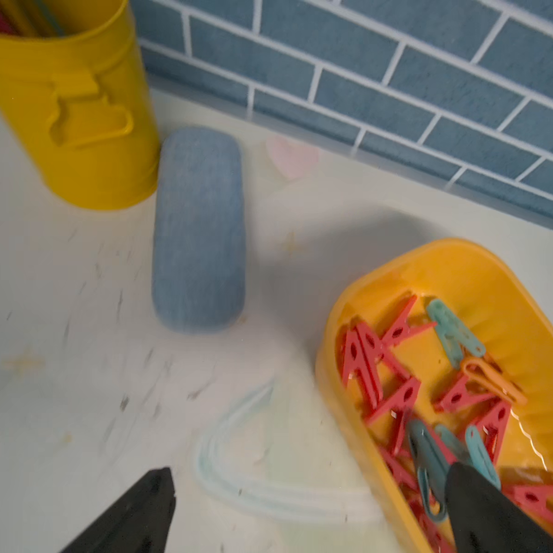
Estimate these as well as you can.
Would you say the grey-blue case seen at 199,229 is less than 0.34 metres from the gripper's fingertips? True or false?
true
